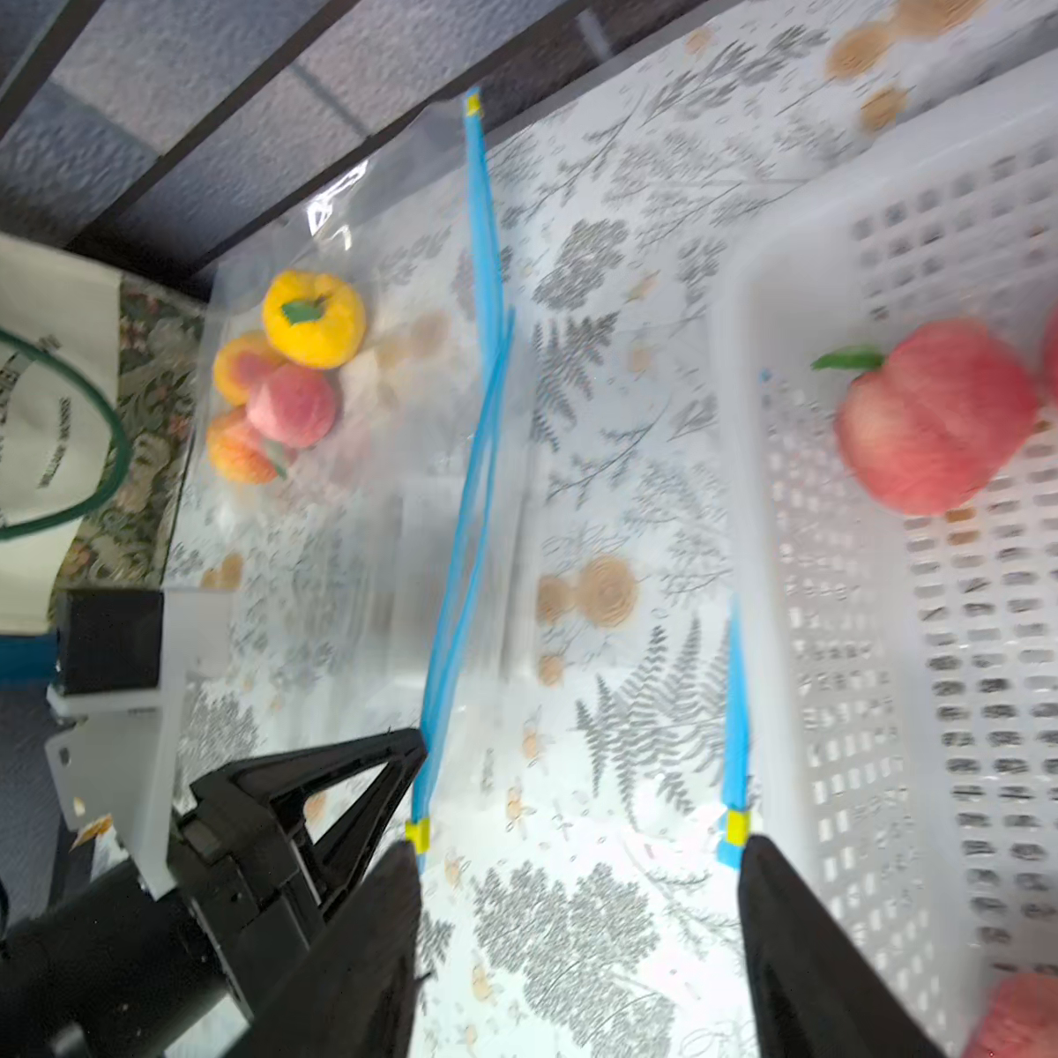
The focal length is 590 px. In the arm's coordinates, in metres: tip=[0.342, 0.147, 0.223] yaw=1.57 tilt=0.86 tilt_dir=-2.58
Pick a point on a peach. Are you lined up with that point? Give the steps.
Peach: pixel (932, 416)
Going straight down, the gripper lands at: (762, 782)
Offset right in the image ≈ 0.058 m
Offset up in the image ≈ 0.116 m
Image right, in the arm's axes = (cos(yaw), sin(yaw)) = (cos(1.57), sin(1.57)) = (0.001, 1.000)
Image up, in the arm's axes = (-sin(yaw), cos(yaw)) = (-1.000, 0.001)
Move = offset right · image right + offset up · image up = 0.058 · (0.001, 1.000) + 0.116 · (-1.000, 0.001) = (-0.116, 0.058) m
Target = tip + move = (0.342, 0.147) + (-0.116, 0.058) = (0.226, 0.205) m
Length of the move = √((-0.116)² + 0.058²) = 0.130 m
Lined up (within 0.02 m)? 0.130 ≥ 0.02, so no
